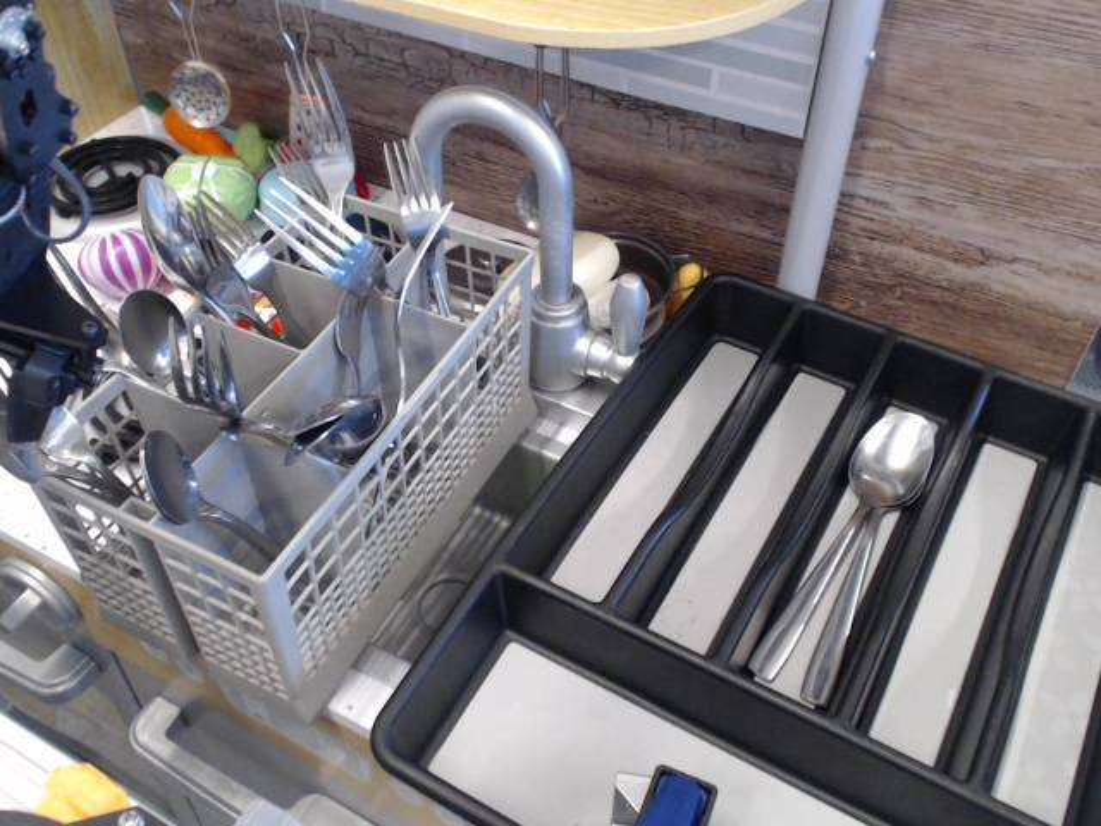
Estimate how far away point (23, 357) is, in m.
0.38
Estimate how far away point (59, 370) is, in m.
0.38
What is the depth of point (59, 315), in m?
0.37
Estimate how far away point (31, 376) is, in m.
0.37
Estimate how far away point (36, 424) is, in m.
0.39
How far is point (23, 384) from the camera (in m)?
0.37
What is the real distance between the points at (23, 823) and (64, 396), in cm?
20.1
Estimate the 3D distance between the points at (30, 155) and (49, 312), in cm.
6.7
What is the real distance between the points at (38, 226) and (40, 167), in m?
0.05
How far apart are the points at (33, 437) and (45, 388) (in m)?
0.04
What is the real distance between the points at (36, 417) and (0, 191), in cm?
9.4
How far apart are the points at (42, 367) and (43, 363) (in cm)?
0.2
